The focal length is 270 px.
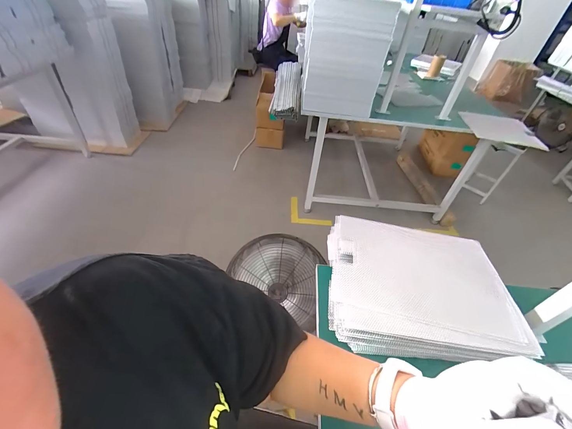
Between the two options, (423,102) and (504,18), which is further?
(423,102)

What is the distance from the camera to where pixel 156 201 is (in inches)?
78.80

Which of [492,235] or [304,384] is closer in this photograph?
[304,384]

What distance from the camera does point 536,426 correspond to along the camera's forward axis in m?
0.17

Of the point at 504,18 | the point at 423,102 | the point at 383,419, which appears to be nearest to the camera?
the point at 383,419

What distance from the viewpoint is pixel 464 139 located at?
183.8 centimetres

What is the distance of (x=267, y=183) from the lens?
7.565ft

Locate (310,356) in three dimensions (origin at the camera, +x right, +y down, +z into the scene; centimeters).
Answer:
(3.1, 18.1, 34.2)

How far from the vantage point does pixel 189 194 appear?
2.00 m

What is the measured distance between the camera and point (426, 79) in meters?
1.79

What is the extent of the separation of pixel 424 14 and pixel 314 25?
1.436ft

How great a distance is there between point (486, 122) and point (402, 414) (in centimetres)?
149.0

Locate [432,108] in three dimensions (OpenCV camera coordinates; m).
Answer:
(0.752, -0.544, 1.379)

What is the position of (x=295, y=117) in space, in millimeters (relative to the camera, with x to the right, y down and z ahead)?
(56, -590, 1633)

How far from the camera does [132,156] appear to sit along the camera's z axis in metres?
2.07

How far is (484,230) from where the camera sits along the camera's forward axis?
7.065 feet

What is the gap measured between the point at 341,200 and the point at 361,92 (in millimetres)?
730

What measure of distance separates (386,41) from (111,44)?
186.6 centimetres

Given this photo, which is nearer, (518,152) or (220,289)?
(220,289)

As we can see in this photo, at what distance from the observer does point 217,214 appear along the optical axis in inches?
78.46

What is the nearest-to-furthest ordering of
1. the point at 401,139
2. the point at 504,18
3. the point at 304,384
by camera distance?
the point at 304,384 → the point at 504,18 → the point at 401,139

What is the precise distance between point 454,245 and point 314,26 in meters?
1.08

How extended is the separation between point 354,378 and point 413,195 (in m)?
2.03
